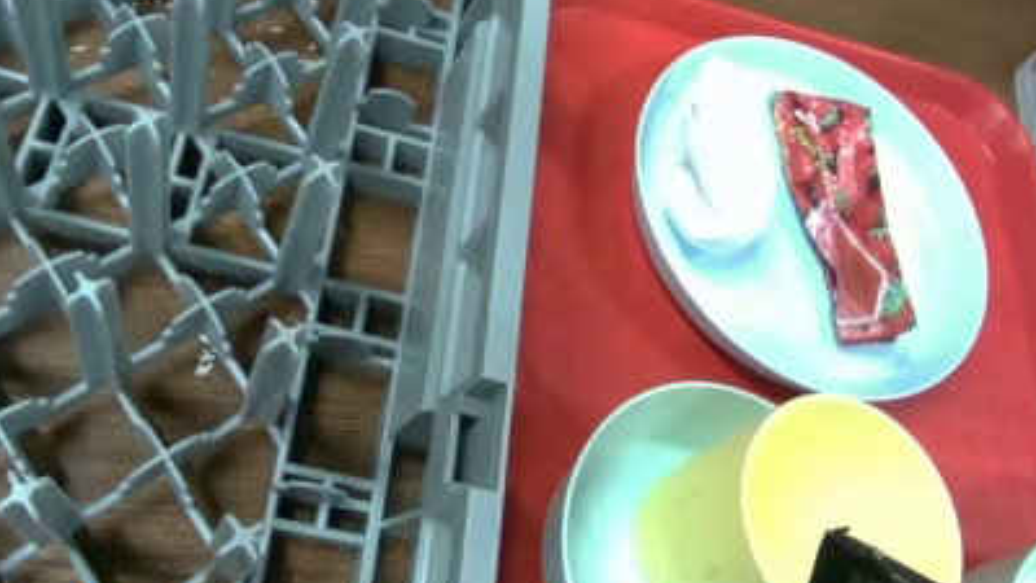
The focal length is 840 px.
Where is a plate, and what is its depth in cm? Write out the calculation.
Location: (749, 291)
Opposite edges: (662, 75), (955, 368)
Size in pixels = √((955 − 662)² + (368 − 75)²) = 414 px
Actual size ≈ 18.4 cm
Depth = focal length × actual size ÷ size in pixels = 840 × 18.4 ÷ 414 = 37.3 cm
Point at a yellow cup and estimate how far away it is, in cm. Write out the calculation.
Location: (830, 470)
Opposite edges: (641, 562), (939, 476)
Size in pixels = √((939 − 641)² + (562 − 476)²) = 310 px
Actual size ≈ 10.1 cm
Depth = focal length × actual size ÷ size in pixels = 840 × 10.1 ÷ 310 = 27.4 cm
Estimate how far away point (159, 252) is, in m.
0.299
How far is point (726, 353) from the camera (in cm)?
36.4
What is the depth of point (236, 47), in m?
0.344
